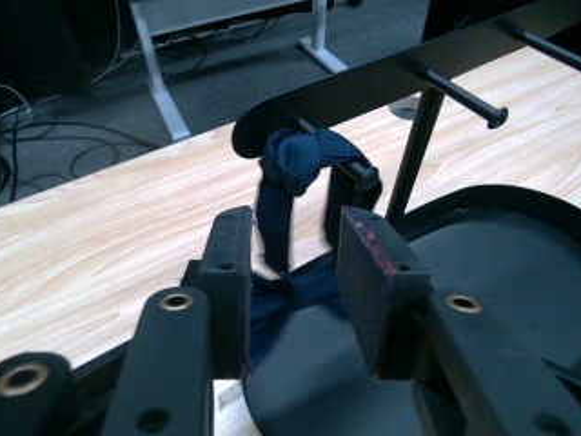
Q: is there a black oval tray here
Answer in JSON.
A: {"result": true}
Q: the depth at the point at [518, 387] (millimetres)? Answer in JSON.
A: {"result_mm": 52}
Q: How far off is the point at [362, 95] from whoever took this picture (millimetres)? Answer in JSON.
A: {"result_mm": 160}
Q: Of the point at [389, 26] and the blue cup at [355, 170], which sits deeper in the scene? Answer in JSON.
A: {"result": null}
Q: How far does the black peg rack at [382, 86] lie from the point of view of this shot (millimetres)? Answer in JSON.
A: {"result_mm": 165}
